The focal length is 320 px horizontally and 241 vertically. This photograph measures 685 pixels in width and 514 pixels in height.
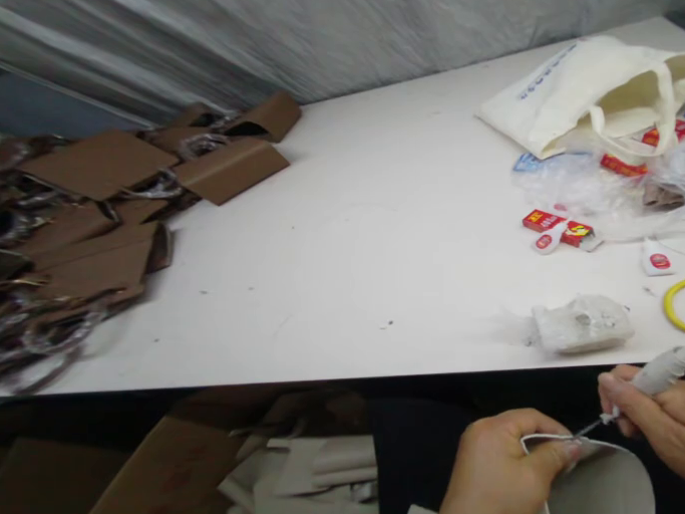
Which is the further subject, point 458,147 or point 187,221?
point 187,221

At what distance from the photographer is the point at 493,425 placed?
0.786ft

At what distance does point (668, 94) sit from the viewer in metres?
0.34

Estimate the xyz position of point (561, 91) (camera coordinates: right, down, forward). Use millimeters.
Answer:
(386, -418, 472)

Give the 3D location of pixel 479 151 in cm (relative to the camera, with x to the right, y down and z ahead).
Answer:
(28.5, -31.1, 63.4)

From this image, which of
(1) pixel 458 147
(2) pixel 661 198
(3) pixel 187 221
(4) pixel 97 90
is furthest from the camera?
(4) pixel 97 90

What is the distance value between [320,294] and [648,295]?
0.50 metres

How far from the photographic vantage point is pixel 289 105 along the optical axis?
4.008 feet

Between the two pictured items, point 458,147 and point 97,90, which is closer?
point 458,147

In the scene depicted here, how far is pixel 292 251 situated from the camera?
2.374ft

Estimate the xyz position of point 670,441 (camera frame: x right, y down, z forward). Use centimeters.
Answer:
(21.0, 17.0, 15.6)

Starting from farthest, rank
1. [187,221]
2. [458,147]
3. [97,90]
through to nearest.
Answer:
[97,90] → [187,221] → [458,147]

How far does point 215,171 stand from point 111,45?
2.769 ft

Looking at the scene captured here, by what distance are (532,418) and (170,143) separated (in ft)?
4.68

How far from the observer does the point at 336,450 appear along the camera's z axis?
2.803ft

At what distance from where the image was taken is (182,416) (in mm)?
822

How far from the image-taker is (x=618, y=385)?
0.19 m

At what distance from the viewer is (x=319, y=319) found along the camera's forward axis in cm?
55.9

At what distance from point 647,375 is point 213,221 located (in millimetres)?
968

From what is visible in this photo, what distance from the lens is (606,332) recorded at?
252 mm

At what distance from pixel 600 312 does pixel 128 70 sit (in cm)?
174.8

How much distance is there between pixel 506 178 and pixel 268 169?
0.67 m
